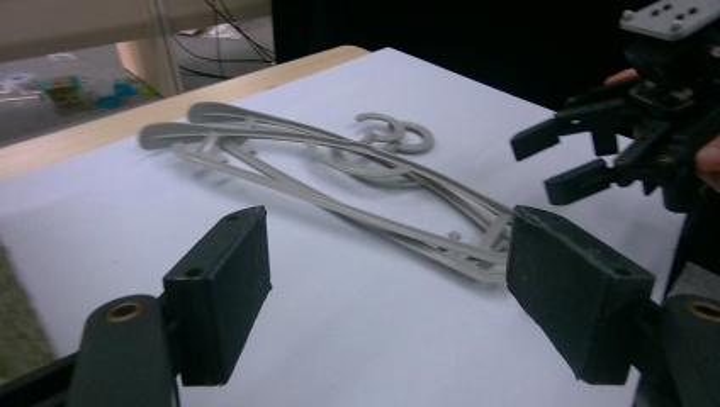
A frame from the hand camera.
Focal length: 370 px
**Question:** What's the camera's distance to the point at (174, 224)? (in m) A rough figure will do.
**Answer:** 0.31 m, roughly.

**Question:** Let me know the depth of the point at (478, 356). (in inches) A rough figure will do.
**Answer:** The point at (478, 356) sits about 10 in away.

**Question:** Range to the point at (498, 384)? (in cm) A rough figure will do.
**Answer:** Roughly 24 cm.

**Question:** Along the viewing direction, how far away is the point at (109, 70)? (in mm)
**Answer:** Looks like 1802 mm.

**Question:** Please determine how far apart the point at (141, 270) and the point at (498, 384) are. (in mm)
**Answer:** Approximately 267 mm.

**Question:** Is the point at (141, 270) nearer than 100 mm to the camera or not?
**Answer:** Nope

